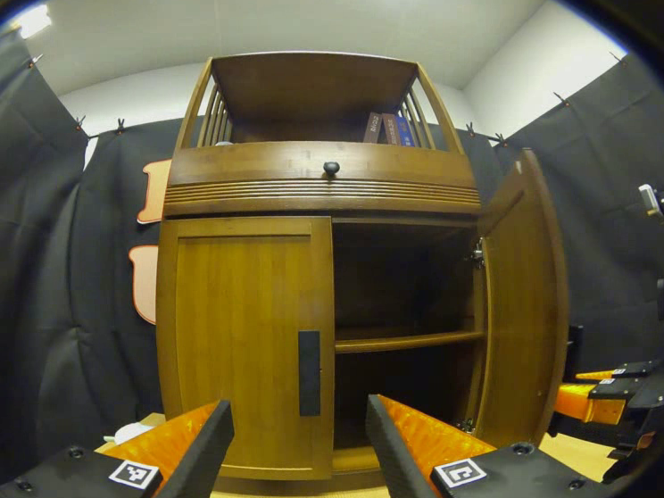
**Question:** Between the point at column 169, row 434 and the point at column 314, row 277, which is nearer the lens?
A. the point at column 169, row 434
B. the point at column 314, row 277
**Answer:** A.

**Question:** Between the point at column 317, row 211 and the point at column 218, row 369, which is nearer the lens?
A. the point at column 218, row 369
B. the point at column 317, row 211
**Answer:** A.

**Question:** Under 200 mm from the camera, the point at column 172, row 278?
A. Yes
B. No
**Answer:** B.

